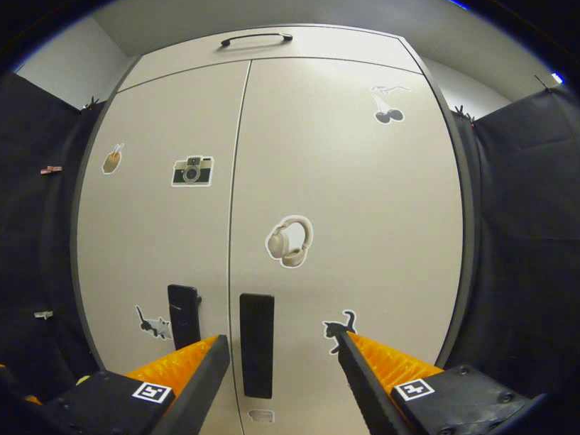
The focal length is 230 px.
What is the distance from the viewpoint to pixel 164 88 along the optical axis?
0.744ft

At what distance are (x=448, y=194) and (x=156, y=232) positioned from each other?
0.305 m

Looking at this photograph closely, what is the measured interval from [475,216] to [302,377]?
271mm

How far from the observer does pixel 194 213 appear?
204 mm

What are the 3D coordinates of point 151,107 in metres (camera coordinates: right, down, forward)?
(-0.178, -0.170, 0.224)

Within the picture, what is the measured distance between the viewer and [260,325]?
0.543 ft

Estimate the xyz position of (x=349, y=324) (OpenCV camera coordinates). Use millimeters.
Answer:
(58, 113, 187)

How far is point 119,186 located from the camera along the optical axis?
215mm

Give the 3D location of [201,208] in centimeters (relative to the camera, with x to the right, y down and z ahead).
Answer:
(-8.4, -1.0, 20.4)

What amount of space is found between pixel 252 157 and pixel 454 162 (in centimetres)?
21.7

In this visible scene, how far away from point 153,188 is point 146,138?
0.078m

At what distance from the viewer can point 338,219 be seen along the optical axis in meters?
0.197

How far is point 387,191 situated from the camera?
7.78 inches

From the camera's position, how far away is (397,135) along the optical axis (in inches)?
7.98

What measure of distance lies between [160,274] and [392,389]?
8.92 inches

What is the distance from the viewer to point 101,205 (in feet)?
0.714

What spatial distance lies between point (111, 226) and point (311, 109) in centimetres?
27.2

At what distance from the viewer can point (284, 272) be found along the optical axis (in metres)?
0.195
